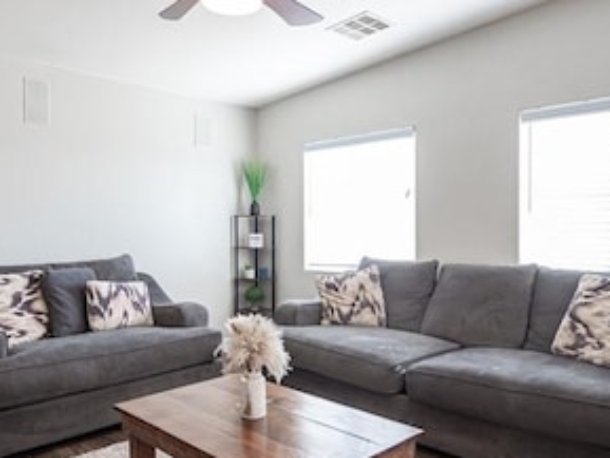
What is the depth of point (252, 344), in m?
2.111
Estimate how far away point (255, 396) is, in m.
2.131
